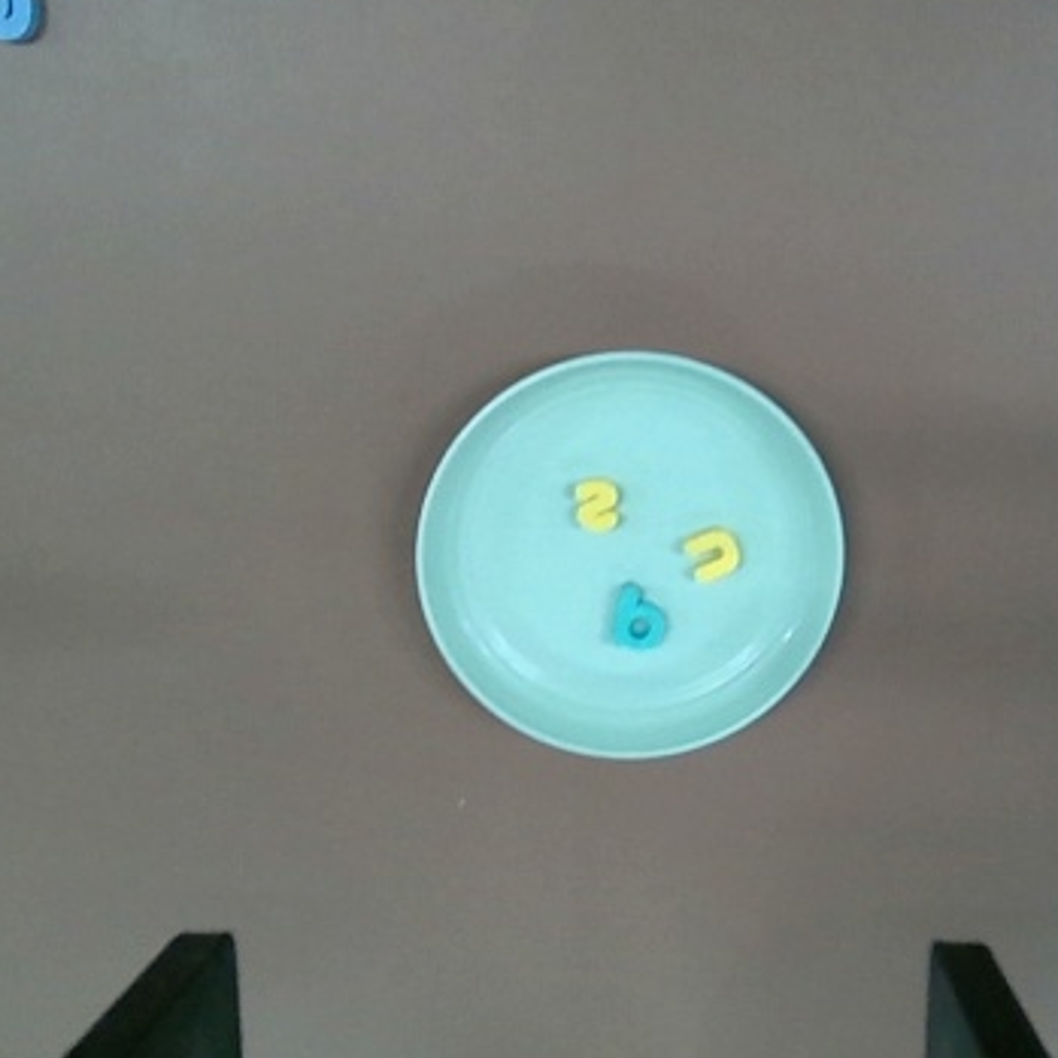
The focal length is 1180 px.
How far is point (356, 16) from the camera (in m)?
0.498
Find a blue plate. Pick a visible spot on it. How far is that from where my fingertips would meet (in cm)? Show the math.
Where the fingertips would meet: pixel (594, 968), depth ≈ 16.4 cm
Blue plate: pixel (635, 538), depth ≈ 56.1 cm
Forward = object depth - fingertip depth = 56.1 - 16.4 = 39.7 cm
Right of the fingertips ≈ -0.7 cm
Down from the fingertips ≈ -6.1 cm
Total distance = √(forward² + right² + down²) = √(39.7² + (-0.7)² + (-6.1)²) = 40.2 cm
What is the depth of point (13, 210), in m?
0.517
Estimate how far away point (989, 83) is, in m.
0.512
